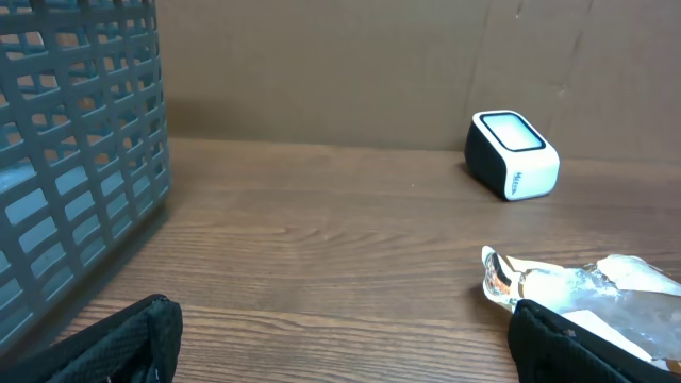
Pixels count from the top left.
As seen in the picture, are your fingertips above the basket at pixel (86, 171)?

no

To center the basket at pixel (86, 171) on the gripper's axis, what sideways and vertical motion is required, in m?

0.194 metres left, 0.028 metres down

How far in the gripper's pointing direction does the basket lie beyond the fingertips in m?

0.170 metres

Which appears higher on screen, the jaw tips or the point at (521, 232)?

the point at (521, 232)

